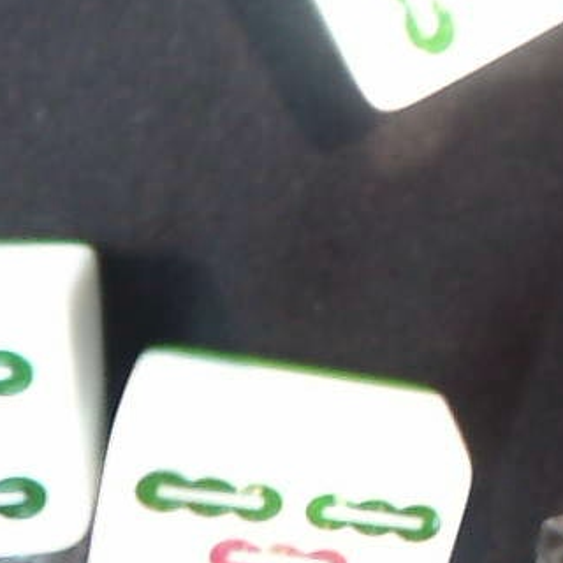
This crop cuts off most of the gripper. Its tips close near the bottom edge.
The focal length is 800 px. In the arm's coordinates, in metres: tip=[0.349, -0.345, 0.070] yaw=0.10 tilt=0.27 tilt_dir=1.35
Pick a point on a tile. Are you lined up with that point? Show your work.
Tile: pixel (271, 519)
Where the gripper would land: (298, 520)
Gap right in the picture ≈ -0.003 m
Gap up in the picture ≈ 0.000 m
Picture right, in the arm's axes = (cos(yaw), sin(yaw)) = (cos(0.10), sin(0.10)) = (0.995, 0.100)
Picture up, in the arm's axes = (-sin(yaw), cos(yaw)) = (-0.100, 0.995)
Move = gap right · picture right + gap up · picture up = -0.003 · (0.995, 0.100) + 0.000 · (-0.100, 0.995) = (-0.003, 0.000) m
New position = tip + move = (0.349, -0.345) + (-0.003, 0.000) = (0.346, -0.345) m
Length of the move = √((-0.003)² + 0.000²) = 0.003 m
Lined up (within 0.02 m)? 0.003 < 0.02, so yes
